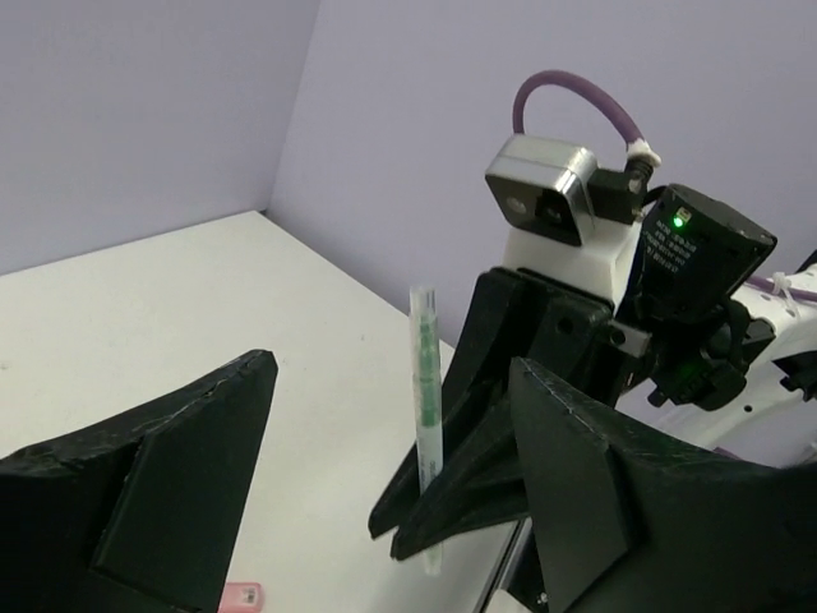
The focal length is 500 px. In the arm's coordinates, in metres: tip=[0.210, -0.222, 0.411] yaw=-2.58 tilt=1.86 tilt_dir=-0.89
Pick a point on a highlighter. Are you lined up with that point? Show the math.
Highlighter: at (425, 409)
Where the gripper would land if it went straight down: below the picture
Gap right in the picture ≈ 0.025 m
Gap up in the picture ≈ 0.019 m
Picture right, in the arm's axes = (cos(yaw), sin(yaw)) = (cos(-2.58), sin(-2.58)) = (-0.846, -0.533)
Picture up, in the arm's axes = (-sin(yaw), cos(yaw)) = (0.533, -0.846)
Move = gap right × picture right + gap up × picture up = 0.025 × (-0.846, -0.533) + 0.019 × (0.533, -0.846) = (-0.011, -0.029) m
New position = tip + move = (0.210, -0.222) + (-0.011, -0.029) = (0.199, -0.251) m
Length of the move = √((-0.011)² + (-0.029)²) = 0.031 m
Lined up (within 0.02 m)? 0.031 ≥ 0.02, so no
